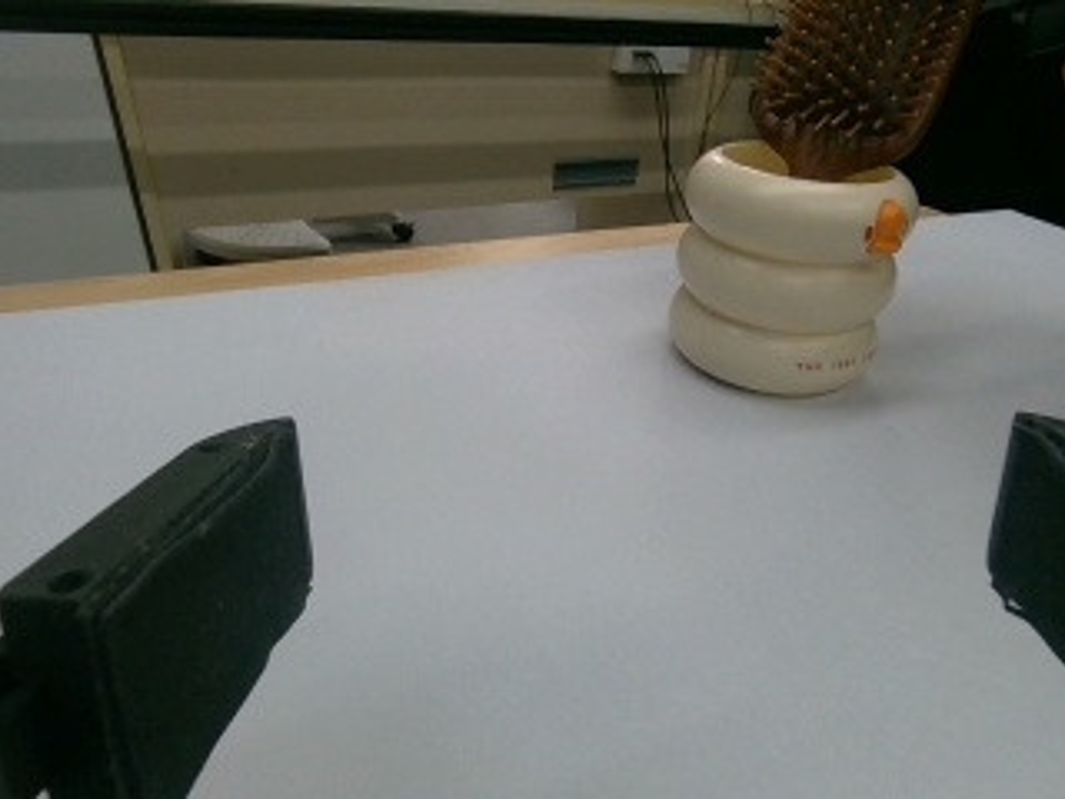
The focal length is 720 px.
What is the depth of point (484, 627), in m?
0.21
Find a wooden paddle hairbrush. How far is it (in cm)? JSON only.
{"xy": [860, 58], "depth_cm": 30.9}
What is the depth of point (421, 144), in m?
1.43
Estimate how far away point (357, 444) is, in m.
0.28
